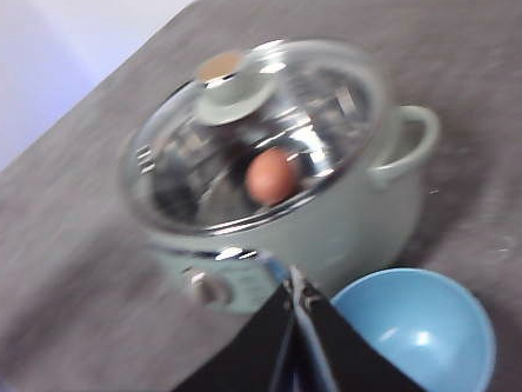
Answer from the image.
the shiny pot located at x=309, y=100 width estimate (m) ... 0.226
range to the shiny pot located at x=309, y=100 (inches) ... 20.1
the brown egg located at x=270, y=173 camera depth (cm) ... 47.5
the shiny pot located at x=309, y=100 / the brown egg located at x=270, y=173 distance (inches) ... 3.4
